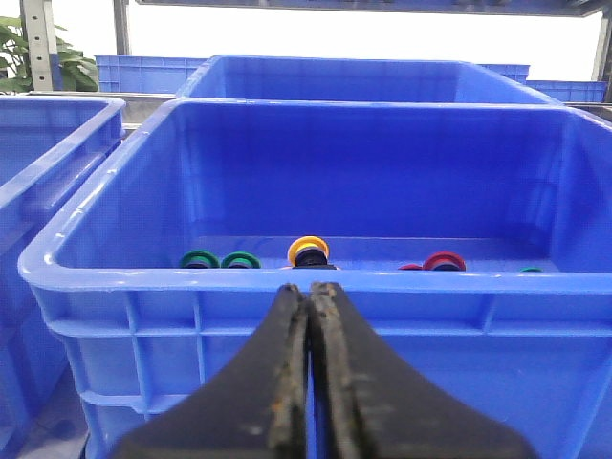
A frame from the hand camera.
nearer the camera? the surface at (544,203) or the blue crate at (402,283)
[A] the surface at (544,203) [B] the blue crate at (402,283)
B

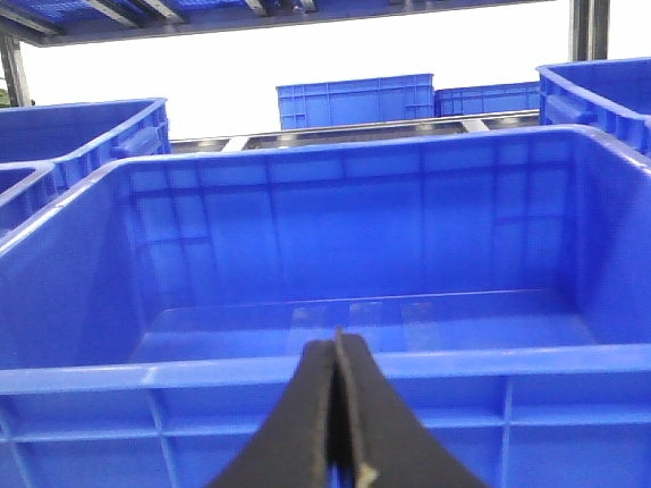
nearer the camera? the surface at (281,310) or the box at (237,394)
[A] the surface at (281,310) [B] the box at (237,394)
B

